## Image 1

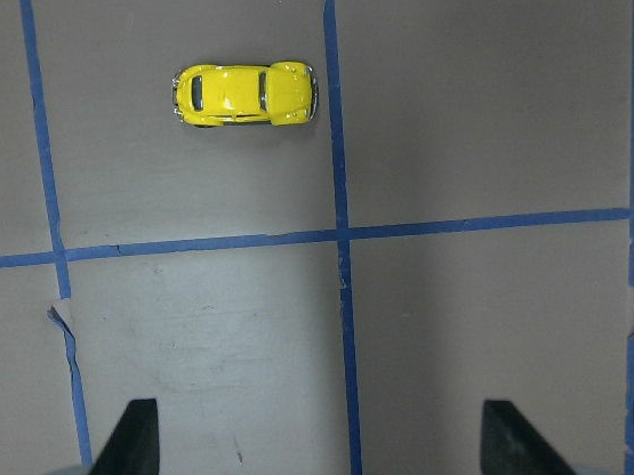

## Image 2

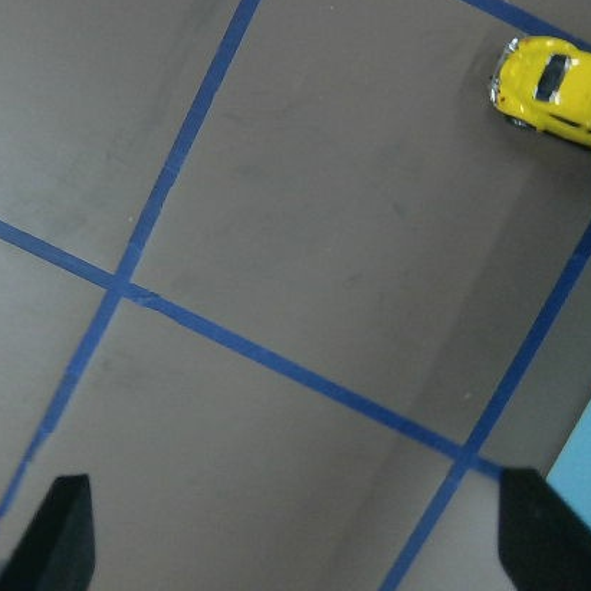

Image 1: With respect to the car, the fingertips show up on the right side of the frame.
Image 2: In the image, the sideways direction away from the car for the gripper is left.
